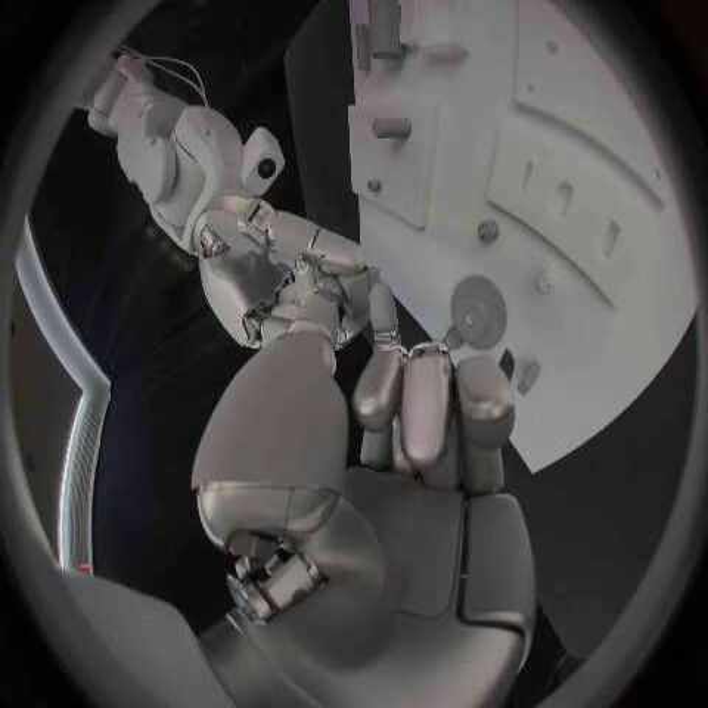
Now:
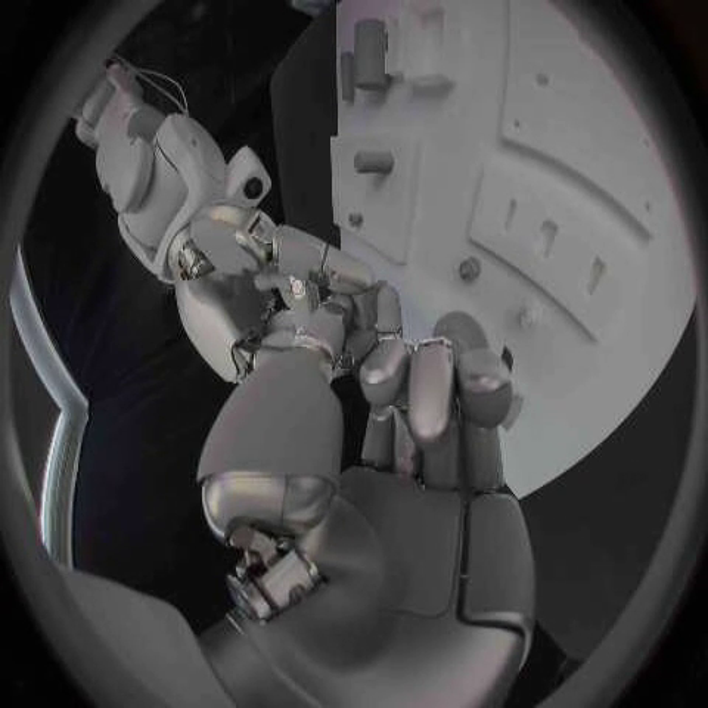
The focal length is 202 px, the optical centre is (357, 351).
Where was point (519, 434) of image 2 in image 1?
[535, 400]
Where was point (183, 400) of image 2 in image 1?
[204, 373]
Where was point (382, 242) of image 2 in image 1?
[401, 207]
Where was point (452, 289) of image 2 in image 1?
[470, 252]
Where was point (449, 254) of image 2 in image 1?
[467, 217]
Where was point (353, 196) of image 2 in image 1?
[371, 163]
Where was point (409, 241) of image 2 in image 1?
[428, 205]
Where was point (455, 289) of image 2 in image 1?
[473, 252]
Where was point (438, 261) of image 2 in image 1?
[457, 224]
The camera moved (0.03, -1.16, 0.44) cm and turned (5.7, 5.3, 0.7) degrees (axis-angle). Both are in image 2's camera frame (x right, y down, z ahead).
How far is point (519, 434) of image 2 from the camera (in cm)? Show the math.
In image 1: (535, 400)
Lens distortion: too large to triangulate
Depth by eye ≈ 14.6 cm
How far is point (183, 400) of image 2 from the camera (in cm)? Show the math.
In image 1: (204, 373)
Lens distortion: too large to triangulate
Depth by eye ≈ 77.7 cm
